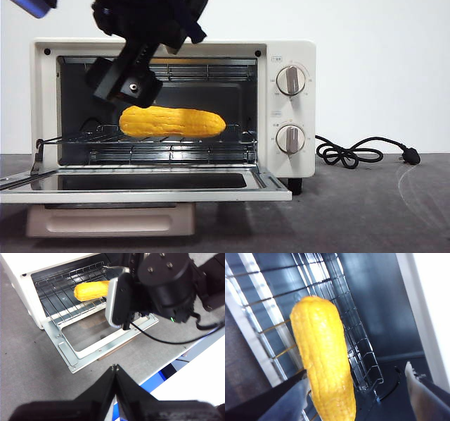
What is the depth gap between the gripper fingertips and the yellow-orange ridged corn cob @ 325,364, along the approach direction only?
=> 3.3 cm
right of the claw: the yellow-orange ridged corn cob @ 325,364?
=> no
